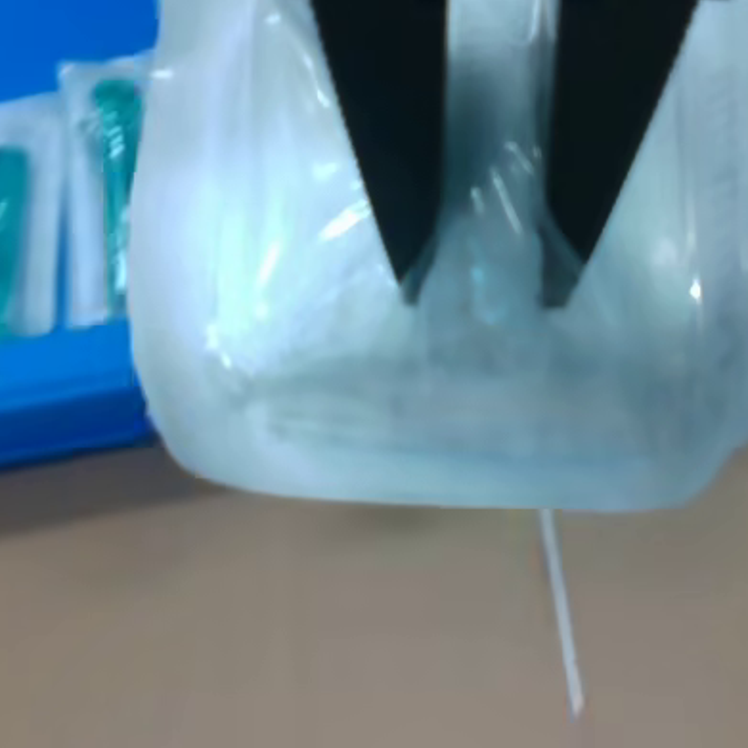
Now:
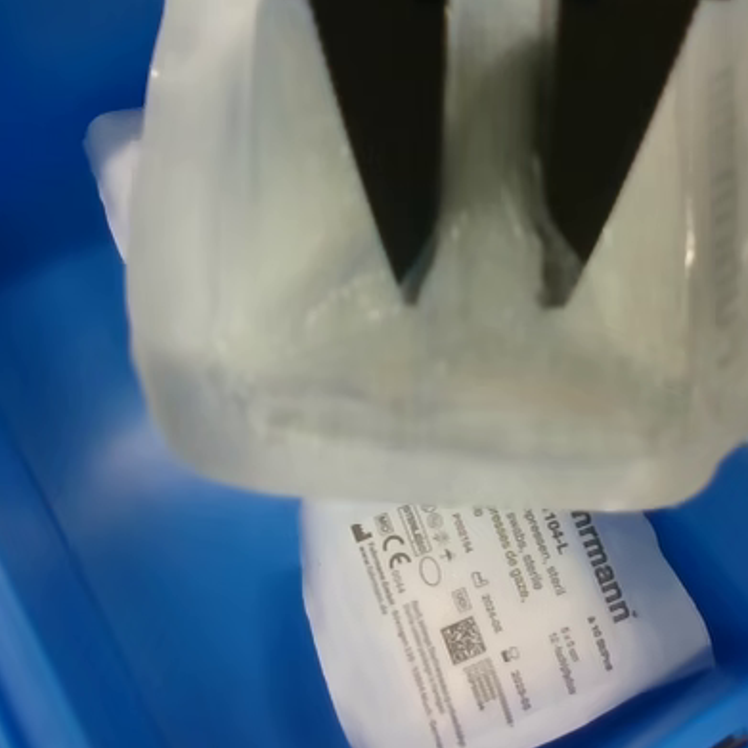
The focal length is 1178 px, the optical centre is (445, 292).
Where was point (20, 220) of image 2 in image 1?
out of view
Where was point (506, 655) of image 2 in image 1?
out of view
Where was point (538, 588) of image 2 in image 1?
out of view
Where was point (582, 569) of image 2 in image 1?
out of view
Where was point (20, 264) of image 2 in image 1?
out of view
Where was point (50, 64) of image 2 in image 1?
out of view
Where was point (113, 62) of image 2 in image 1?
out of view
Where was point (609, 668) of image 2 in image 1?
out of view
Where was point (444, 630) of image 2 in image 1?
out of view
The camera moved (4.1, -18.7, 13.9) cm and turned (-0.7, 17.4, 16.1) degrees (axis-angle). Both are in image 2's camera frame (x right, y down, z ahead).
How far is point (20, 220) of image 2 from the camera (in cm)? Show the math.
In image 1: out of view, so can't triangulate
Depth ≈ 31.8 cm
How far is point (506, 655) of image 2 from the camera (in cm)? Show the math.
In image 1: out of view, so can't triangulate
Depth ≈ 26.5 cm
